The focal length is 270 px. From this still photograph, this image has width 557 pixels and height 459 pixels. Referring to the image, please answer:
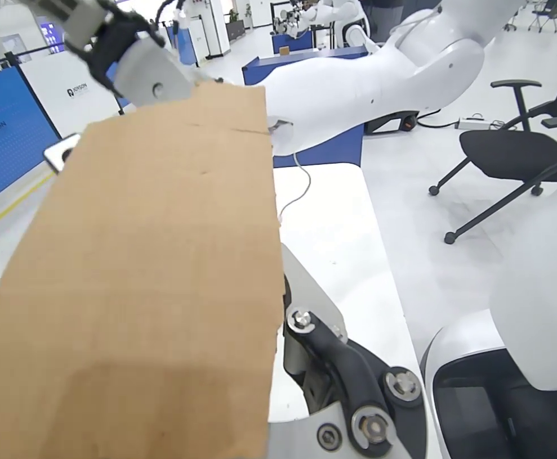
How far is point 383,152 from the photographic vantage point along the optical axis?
2.204 m

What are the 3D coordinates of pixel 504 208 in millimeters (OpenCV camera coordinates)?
(1286, -120, 1524)

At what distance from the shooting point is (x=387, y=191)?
5.899 ft

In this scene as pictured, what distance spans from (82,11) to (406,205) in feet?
5.764

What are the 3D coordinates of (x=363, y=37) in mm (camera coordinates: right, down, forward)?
(634, -1435, 2064)

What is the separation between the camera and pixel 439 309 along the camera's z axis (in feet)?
3.644

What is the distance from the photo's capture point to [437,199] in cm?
165.6

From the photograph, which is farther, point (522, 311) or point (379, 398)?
point (522, 311)

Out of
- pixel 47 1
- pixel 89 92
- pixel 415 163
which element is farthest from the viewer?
pixel 89 92

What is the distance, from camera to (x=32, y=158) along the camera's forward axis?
106.67 inches

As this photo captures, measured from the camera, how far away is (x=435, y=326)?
105.9 centimetres

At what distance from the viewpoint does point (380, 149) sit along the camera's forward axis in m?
2.254

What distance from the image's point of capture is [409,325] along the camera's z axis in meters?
1.080

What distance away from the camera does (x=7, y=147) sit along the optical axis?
8.048 ft

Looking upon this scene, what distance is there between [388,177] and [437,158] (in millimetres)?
463

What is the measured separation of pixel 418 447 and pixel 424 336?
1.178 metres

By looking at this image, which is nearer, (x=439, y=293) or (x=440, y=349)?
(x=440, y=349)

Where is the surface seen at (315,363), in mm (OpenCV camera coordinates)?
(11, 39, 77)

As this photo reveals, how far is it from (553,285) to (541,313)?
0.123ft

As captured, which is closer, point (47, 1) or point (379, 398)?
point (379, 398)

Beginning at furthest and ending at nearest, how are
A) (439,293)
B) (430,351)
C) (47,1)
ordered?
(439,293), (430,351), (47,1)

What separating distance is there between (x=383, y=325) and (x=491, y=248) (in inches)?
51.04

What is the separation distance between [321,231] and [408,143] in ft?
6.942
